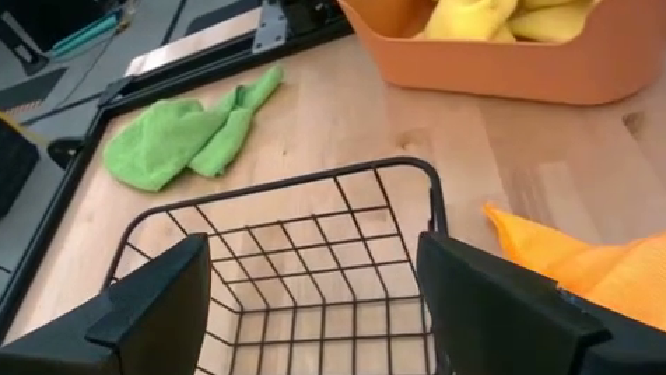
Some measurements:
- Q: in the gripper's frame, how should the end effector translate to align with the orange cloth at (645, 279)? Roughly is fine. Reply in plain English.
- The sideways and vertical offset from the gripper's axis to the orange cloth at (645, 279) is 0.18 meters to the right and 0.07 meters down.
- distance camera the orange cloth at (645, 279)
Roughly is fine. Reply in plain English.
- The distance from the camera to the orange cloth at (645, 279) is 0.22 meters.
